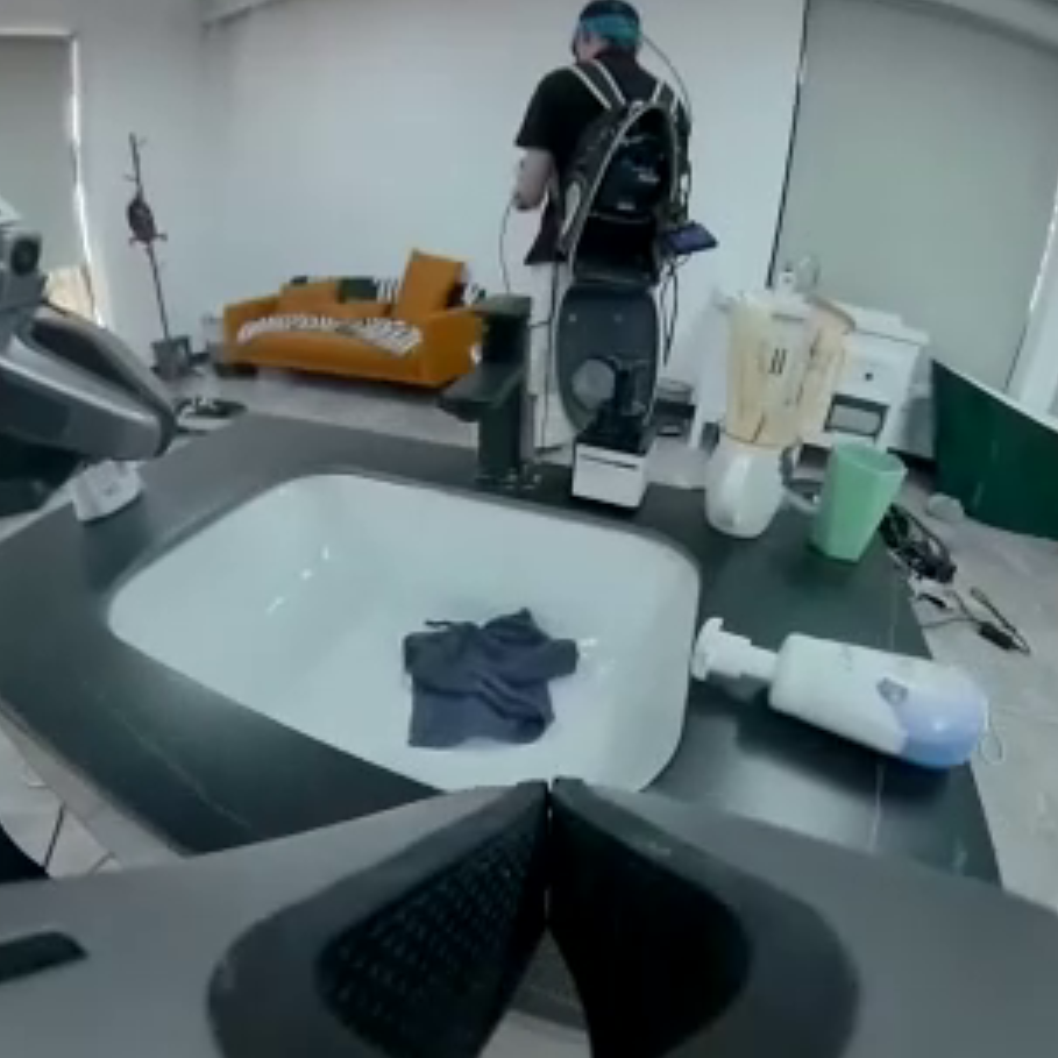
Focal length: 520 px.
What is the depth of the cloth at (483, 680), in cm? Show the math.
True span ≈ 14.7 cm
Edge pixels: (412, 686), (569, 673)
Span in pixels = √((569 − 412)² + (686 − 673)²) = 158 px
Distance from the camera = focal length × true span / span in pixels = 520 × 14.7 / 158 = 48.4 cm
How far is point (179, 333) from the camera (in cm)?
344.3
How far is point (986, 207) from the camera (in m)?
2.114
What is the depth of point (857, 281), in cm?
252.0
